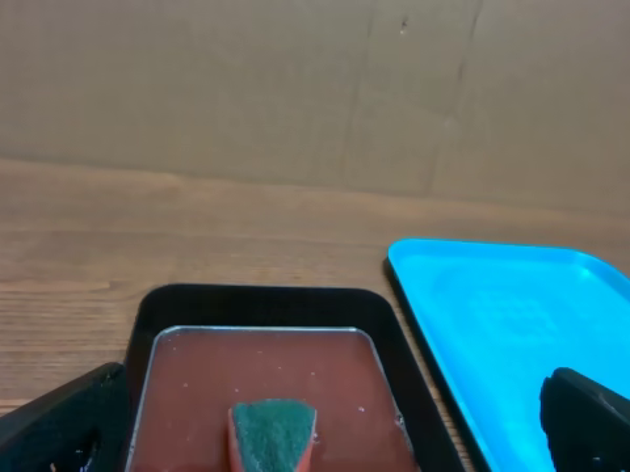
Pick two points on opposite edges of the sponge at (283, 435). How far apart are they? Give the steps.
True size ≈ 4.8 cm
Edge pixels: (229, 435), (313, 435)
Size in pixels = 313 − 229 = 84 px
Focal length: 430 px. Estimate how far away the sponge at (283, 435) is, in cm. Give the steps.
Depth = focal length × true size / size in pixels = 430 × 4.8 / 84 = 24.6 cm
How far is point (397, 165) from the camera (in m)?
0.64
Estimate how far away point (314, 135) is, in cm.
59.1
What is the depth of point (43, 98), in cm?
50.4
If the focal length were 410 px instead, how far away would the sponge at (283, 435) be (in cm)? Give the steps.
Depth = focal length × true size / size in pixels = 410 × 4.8 / 84 = 23.4 cm
